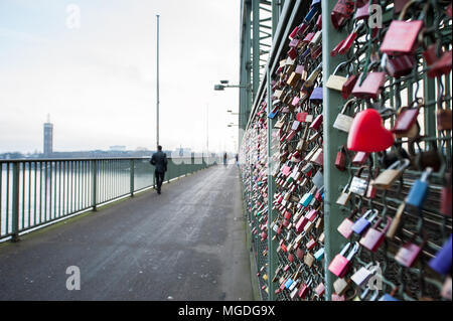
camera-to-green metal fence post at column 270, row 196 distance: 2.473 m
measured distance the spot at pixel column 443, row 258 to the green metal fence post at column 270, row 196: 1.725 m
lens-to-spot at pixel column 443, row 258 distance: 0.759 m
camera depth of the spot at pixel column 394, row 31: 0.846 m
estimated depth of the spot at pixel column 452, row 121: 0.802 m
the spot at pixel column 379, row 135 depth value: 0.901 m
